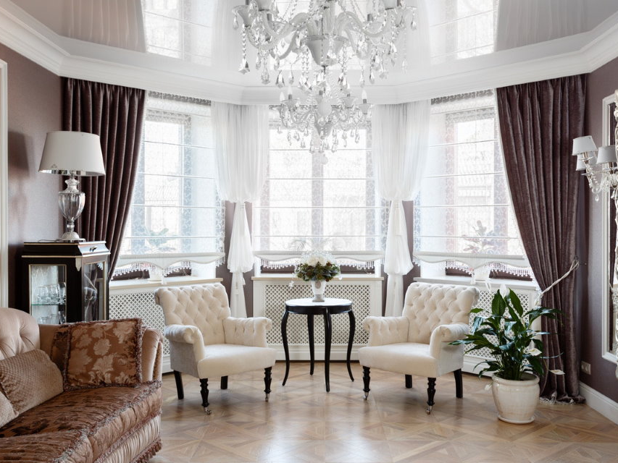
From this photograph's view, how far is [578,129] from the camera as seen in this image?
424 cm

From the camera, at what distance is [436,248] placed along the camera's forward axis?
5.20m

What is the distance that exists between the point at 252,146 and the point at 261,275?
1.34 metres

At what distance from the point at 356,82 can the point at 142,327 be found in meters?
3.24

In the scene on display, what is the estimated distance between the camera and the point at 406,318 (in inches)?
178

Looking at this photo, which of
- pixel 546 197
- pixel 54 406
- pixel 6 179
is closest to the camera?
pixel 54 406

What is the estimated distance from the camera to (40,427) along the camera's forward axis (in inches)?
95.6

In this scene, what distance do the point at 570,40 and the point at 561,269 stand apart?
1.79 m

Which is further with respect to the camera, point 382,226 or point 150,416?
point 382,226

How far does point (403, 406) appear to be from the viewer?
13.3 ft

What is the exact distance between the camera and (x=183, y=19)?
4.11 m

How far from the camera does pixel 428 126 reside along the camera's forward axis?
17.1 ft

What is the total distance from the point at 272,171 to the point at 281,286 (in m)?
1.20

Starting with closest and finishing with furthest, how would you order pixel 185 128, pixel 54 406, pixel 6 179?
pixel 54 406 < pixel 6 179 < pixel 185 128

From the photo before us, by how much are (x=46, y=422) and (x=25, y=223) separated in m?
1.90

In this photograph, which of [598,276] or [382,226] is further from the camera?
[382,226]

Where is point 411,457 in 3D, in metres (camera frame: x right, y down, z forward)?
(0.61, 1.34, 3.14)

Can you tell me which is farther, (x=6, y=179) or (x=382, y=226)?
(x=382, y=226)

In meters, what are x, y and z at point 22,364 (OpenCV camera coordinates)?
(-1.50, 0.70, 2.80)

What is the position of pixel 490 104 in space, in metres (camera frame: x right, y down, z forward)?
(1.69, -1.18, 4.91)

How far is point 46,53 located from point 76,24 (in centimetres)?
42

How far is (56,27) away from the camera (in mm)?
3843

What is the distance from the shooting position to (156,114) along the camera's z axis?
5084 millimetres
